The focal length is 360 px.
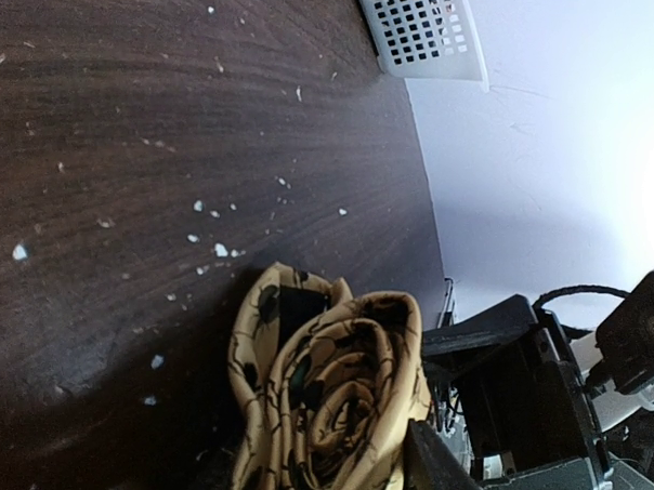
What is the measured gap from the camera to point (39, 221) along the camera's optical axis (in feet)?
0.19

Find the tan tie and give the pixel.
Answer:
(325, 398)

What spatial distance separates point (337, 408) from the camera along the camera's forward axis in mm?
90

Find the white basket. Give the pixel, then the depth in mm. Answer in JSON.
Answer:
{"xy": [422, 25], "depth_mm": 303}

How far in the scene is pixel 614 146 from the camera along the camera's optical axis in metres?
0.46

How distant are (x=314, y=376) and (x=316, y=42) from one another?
196 millimetres

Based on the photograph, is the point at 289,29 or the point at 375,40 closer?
the point at 289,29

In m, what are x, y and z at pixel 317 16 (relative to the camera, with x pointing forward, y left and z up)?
(0.213, 0.006, 0.154)

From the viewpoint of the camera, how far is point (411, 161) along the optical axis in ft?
1.43

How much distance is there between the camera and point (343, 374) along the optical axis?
99mm

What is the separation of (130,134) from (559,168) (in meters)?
0.61

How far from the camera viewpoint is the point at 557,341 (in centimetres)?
16.0

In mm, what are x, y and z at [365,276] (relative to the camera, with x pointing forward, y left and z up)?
(222, -24, -19)

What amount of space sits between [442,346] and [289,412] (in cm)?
8.4

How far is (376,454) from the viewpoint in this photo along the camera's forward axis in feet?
0.24

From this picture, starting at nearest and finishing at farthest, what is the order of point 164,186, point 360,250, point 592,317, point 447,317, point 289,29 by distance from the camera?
1. point 164,186
2. point 289,29
3. point 360,250
4. point 447,317
5. point 592,317

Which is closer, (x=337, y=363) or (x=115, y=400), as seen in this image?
(x=115, y=400)

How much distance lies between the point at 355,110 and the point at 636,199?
55.7cm

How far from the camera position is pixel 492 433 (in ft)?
0.53
